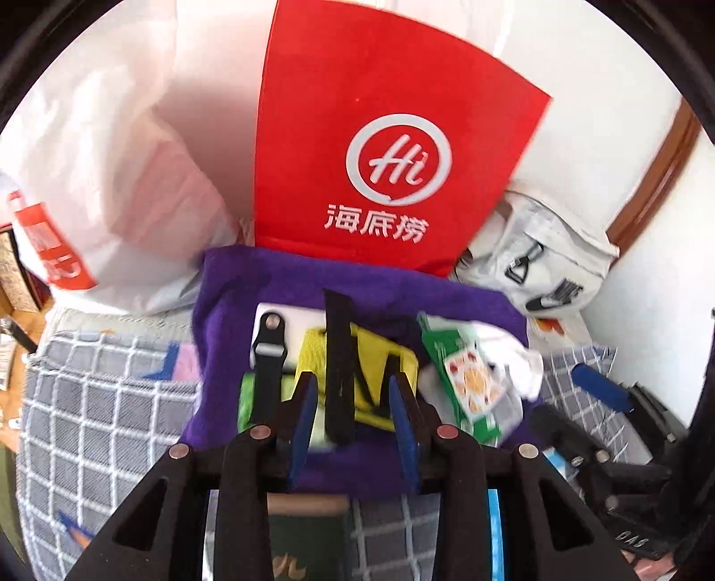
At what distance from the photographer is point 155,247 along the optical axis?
159 mm

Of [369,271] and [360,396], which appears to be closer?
[360,396]

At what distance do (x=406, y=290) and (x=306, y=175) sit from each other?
0.16 m

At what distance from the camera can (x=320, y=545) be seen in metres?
0.12

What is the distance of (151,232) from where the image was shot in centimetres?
14.8

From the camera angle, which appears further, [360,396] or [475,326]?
[475,326]

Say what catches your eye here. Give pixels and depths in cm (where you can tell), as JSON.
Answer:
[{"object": "white grid", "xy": [102, 415]}, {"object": "black perforated watch strap", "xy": [337, 357], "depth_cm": 19.0}]

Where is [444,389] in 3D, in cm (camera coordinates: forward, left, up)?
(23.5, -8.4, -7.2)

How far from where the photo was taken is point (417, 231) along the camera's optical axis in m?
0.26

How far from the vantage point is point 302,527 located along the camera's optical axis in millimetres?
120

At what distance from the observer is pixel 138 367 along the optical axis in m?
0.19

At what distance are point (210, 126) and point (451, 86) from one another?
9.80 inches

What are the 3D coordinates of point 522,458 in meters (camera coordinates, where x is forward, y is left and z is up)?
(0.060, -0.049, -0.043)

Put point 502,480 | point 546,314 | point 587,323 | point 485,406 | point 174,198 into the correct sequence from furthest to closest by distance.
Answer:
point 587,323 > point 546,314 > point 485,406 > point 174,198 > point 502,480

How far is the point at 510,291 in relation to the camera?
326 millimetres

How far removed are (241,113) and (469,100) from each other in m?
0.23

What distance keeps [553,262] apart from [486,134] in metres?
0.22

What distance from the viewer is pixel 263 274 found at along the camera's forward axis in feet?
0.82
